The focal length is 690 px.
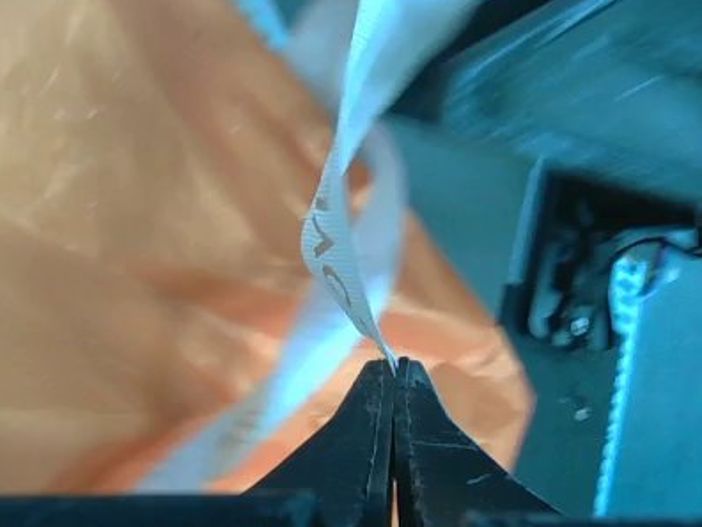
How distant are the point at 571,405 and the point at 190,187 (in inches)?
10.92

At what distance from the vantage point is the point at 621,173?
0.12m

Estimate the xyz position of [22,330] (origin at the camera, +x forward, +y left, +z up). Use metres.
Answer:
(0.164, 0.076, -0.016)

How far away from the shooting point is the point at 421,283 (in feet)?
0.82

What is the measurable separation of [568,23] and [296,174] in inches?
4.39

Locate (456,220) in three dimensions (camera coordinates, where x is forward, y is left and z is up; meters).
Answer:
(0.338, -0.052, 0.021)

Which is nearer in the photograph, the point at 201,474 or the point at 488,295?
the point at 201,474

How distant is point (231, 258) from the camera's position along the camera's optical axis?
0.20m

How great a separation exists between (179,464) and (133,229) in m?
0.06

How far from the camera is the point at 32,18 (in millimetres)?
161

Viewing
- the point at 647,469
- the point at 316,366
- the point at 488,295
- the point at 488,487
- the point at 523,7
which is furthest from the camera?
the point at 647,469

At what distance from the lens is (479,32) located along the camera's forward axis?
0.485ft

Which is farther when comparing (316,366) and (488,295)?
(488,295)

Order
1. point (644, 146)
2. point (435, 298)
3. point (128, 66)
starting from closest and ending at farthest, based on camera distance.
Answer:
1. point (644, 146)
2. point (128, 66)
3. point (435, 298)

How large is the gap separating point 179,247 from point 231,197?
0.067ft

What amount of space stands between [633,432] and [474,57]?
0.39 metres

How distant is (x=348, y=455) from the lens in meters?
0.09

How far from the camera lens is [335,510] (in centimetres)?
7.3

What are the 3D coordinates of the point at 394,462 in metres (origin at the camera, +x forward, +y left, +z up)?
(0.093, -0.006, -0.027)

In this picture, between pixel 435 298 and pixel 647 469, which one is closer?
pixel 435 298

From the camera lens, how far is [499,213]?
0.36m

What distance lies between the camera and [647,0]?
0.372 ft

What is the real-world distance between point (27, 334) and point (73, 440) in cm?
2.8
